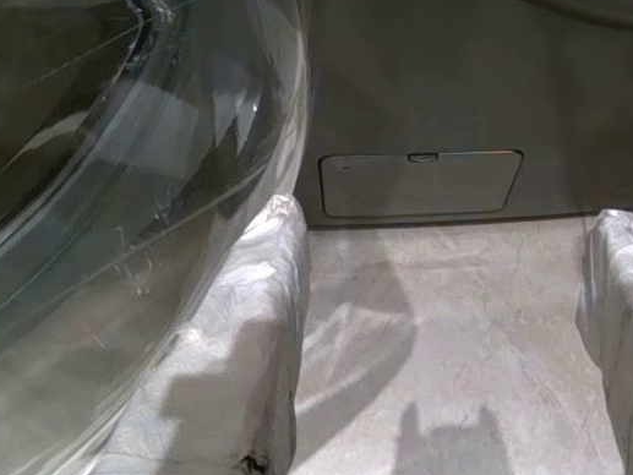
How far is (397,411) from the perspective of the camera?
0.680 metres

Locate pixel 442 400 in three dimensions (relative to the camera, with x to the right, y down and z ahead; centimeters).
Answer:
(11.0, 14.4, 68.2)

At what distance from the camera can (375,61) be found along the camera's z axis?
51.1 cm

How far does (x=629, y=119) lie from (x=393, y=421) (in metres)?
0.315

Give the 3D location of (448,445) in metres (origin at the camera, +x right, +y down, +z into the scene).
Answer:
(0.113, 0.179, 0.666)

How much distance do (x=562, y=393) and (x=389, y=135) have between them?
0.282m

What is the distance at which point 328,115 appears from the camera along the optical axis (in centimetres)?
56.5

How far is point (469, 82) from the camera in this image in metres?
0.533

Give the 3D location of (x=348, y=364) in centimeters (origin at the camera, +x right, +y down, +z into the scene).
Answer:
(2.8, 11.3, 70.0)

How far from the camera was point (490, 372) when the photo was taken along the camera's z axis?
27.17 inches

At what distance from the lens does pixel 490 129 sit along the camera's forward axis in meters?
0.589

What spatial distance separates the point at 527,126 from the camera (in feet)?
1.928

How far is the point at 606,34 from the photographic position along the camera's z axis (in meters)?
0.492

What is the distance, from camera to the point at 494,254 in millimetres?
736
